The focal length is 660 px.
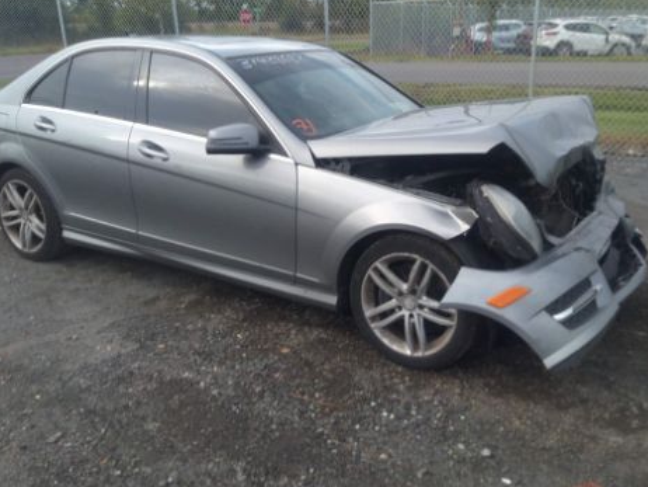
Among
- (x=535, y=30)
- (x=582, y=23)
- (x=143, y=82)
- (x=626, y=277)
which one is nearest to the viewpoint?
(x=626, y=277)

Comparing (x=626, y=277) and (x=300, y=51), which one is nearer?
(x=626, y=277)

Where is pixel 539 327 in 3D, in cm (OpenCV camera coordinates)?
(92, 36, 283)

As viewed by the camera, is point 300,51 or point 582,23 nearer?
point 300,51

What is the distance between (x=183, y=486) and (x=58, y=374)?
1.19 metres

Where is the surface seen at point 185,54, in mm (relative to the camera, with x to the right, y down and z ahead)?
(-831, -1141, 3987)

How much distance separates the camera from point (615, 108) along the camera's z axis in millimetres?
9854

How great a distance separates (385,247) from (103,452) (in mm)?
1537

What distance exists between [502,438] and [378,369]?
2.46ft

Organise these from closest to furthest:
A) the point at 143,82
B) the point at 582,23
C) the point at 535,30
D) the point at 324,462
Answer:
the point at 324,462, the point at 143,82, the point at 535,30, the point at 582,23

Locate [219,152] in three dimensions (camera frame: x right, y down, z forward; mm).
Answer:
(-544, -476, 3465)

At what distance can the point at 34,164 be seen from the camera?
15.1ft

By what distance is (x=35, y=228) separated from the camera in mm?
4830

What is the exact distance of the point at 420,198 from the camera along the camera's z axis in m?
3.13

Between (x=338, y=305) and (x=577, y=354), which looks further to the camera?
(x=338, y=305)

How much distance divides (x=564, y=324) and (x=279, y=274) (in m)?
1.51

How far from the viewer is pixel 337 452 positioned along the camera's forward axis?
2.77 m

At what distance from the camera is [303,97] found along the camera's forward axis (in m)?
3.90

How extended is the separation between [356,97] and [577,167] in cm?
142

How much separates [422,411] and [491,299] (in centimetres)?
60

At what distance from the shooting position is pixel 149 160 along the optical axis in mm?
3988

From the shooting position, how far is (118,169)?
13.6 ft

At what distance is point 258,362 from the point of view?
11.3ft
